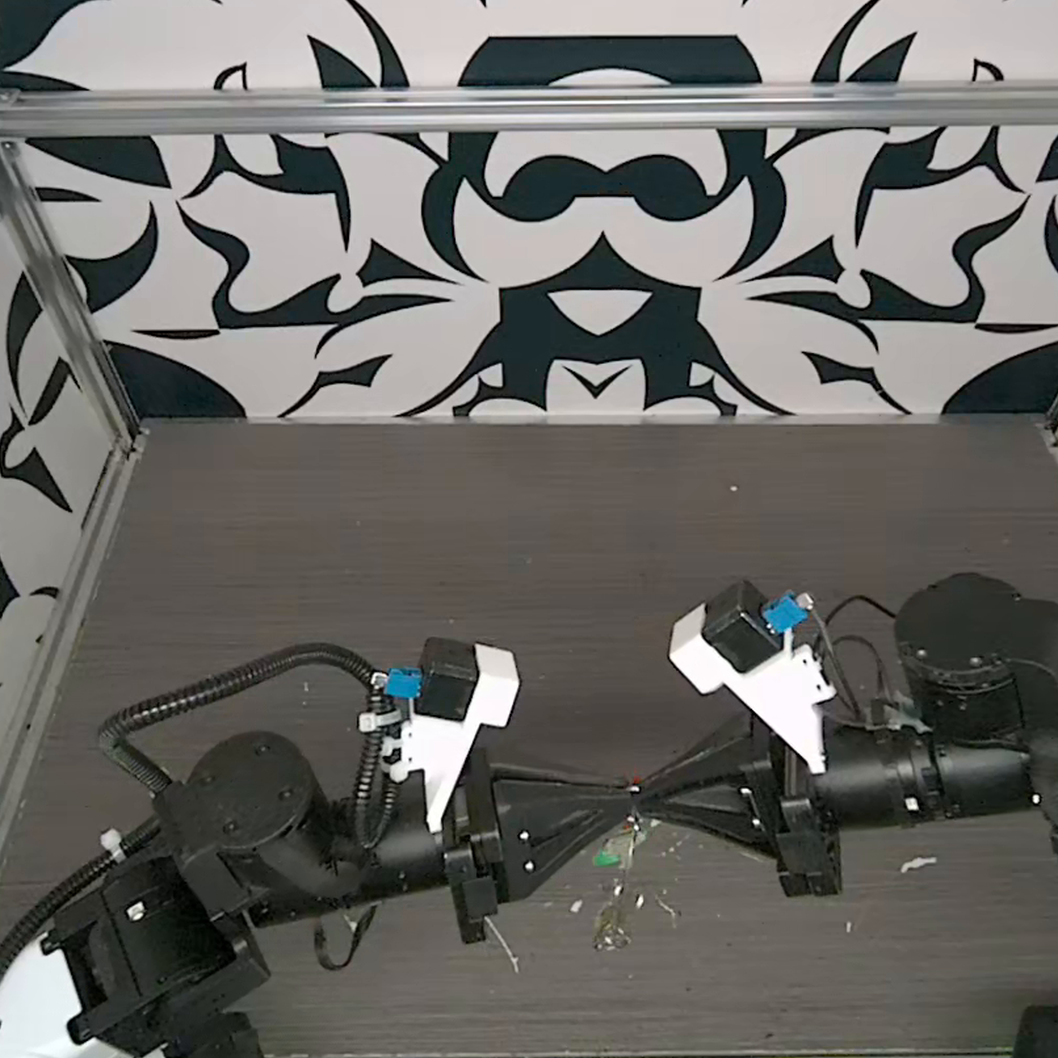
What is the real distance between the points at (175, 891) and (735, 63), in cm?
83.8
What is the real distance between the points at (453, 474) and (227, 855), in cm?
85.2
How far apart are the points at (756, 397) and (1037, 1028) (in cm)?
77.6
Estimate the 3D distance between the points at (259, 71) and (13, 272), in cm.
36.0
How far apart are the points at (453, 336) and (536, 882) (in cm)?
77.4
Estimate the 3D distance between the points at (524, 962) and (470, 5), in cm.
83.5
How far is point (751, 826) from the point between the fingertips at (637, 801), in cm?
6.3
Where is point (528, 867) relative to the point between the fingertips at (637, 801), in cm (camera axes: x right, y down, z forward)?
-5.8, 3.0, -1.5
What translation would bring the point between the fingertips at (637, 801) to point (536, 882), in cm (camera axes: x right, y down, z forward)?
-5.4, 4.0, -0.9
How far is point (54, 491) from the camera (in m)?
1.139
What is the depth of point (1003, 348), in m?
1.195
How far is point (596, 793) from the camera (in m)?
0.528
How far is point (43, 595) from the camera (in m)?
1.115
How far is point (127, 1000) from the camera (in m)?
0.460
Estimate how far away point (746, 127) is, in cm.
98.3
